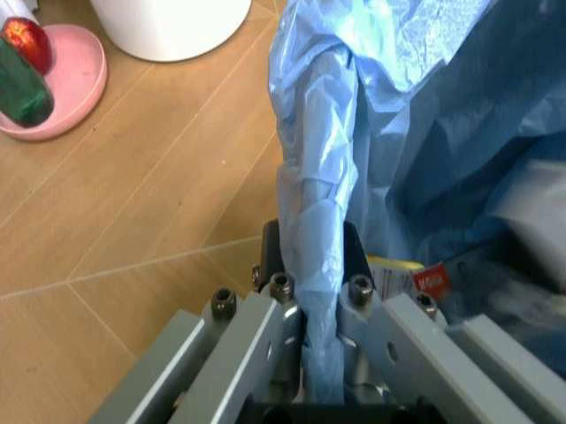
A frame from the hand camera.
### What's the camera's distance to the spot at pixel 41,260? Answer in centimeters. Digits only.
43.5

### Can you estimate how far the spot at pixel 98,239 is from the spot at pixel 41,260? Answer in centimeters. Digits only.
8.4

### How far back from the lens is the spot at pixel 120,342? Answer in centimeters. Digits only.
39.8

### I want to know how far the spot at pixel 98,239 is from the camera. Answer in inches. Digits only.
17.6

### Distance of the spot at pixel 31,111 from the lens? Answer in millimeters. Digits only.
495

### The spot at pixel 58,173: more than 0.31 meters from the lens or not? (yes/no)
yes

